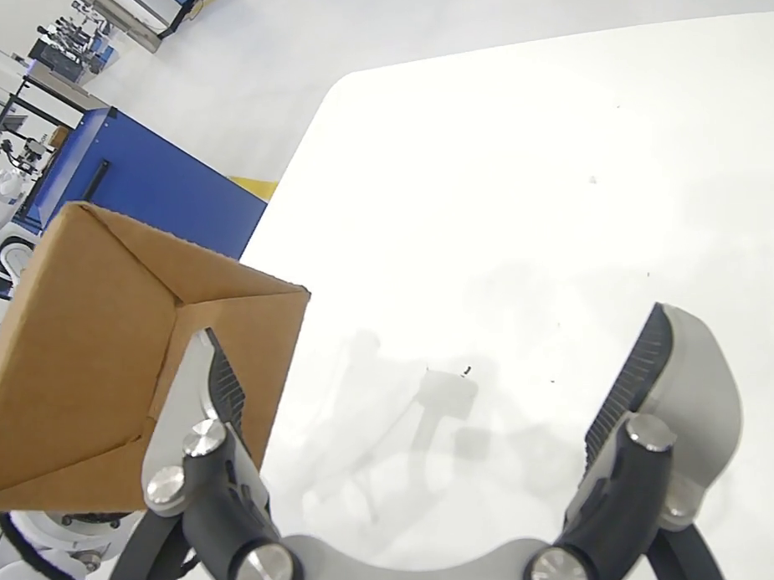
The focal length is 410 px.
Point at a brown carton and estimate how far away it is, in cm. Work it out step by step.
Pixel: (110, 301)
Edges: (83, 511), (191, 244)
Size in pixels = sqrt((191 - 83)^2 + (511 - 244)^2) = 288 px
Physical size ≈ 8.7 cm
Depth = focal length * physical size / size in pixels = 410 * 8.7 / 288 = 12.4 cm
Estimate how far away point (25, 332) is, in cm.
10.1
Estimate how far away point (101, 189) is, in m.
1.053
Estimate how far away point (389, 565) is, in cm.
34.2
